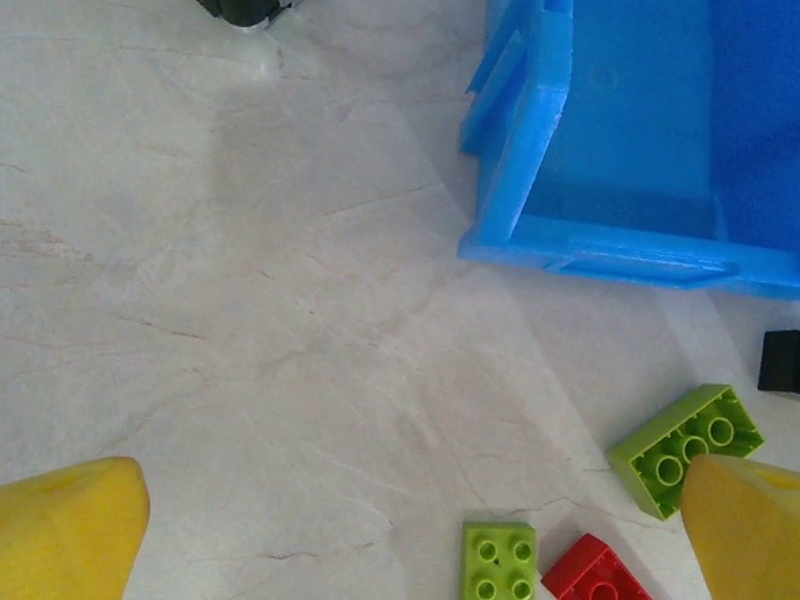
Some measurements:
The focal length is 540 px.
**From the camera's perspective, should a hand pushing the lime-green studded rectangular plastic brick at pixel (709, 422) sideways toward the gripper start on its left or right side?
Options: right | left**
right

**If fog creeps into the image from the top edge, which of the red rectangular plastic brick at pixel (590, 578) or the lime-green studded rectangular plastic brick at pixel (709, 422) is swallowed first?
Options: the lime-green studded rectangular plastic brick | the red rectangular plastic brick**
the lime-green studded rectangular plastic brick

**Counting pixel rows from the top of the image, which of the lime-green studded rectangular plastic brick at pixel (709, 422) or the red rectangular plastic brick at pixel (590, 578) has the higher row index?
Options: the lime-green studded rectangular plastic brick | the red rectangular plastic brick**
the red rectangular plastic brick

